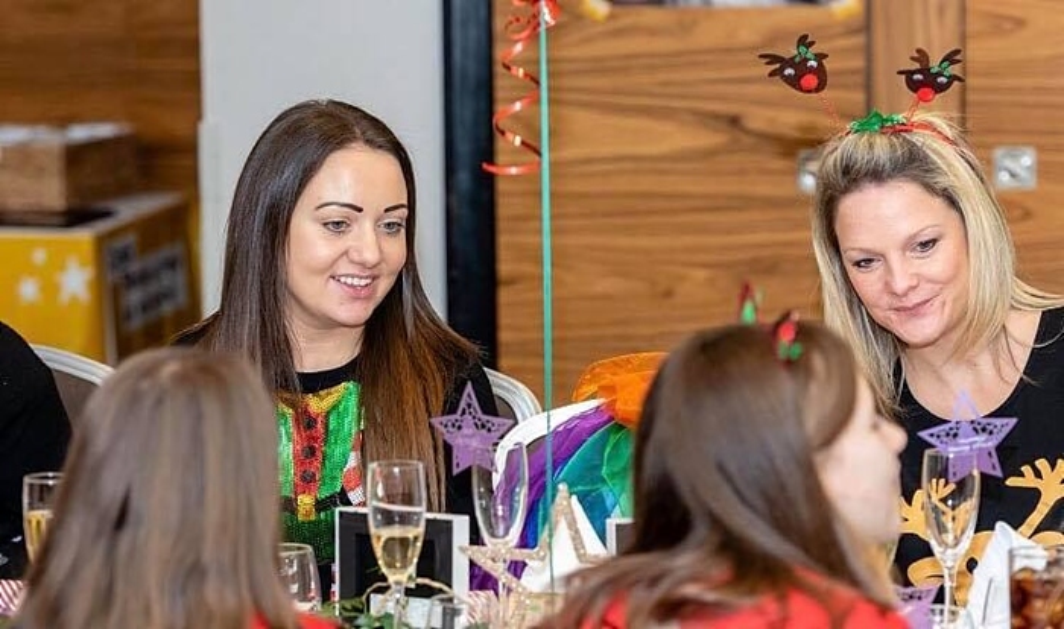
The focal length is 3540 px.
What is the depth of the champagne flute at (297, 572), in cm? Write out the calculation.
Edge pixels: (297, 543), (303, 610)
True span ≈ 7.3 cm
Span in the image = √((303 − 297)² + (610 − 543)²) = 67 px
Distance from the camera = focal length × true span / span in the image = 3540 × 7.3 / 67 = 385.7 cm
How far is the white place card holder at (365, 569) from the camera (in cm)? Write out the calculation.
Edge pixels: (335, 560), (468, 560)
True span ≈ 14.3 cm
Span in the image = 468 − 335 = 133 px
Distance from the camera = focal length × true span / span in the image = 3540 × 14.3 / 133 = 380.6 cm
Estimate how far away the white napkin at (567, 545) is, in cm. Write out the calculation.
Edge pixels: (576, 495), (533, 592)
True span ≈ 11.5 cm
Span in the image = √((576 − 533)² + (592 − 495)²) = 106 px
Distance from the camera = focal length × true span / span in the image = 3540 × 11.5 / 106 = 384.1 cm
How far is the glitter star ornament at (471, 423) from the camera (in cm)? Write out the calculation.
Edge pixels: (434, 418), (492, 472)
True span ≈ 8.6 cm
Span in the image = √((492 − 434)² + (472 − 418)²) = 79 px
Distance from the camera = focal length × true span / span in the image = 3540 × 8.6 / 79 = 385.4 cm
